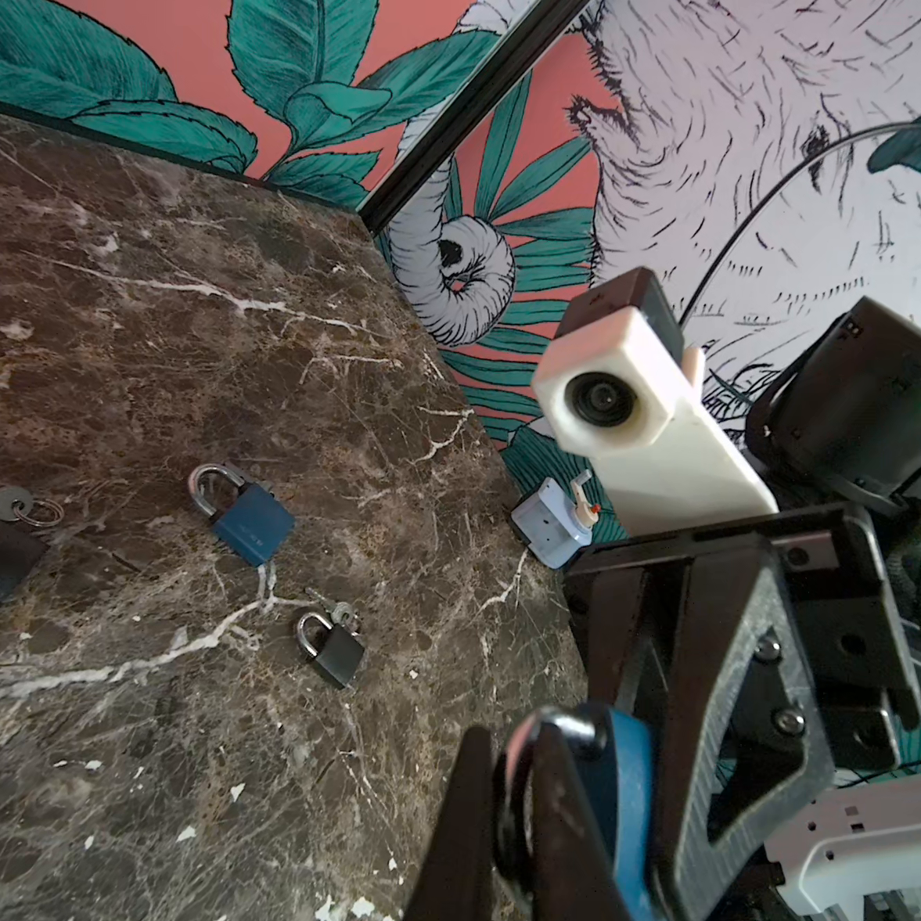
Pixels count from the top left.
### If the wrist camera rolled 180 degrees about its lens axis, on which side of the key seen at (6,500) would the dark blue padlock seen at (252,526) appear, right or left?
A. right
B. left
B.

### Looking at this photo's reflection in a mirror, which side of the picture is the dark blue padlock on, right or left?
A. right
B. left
A.

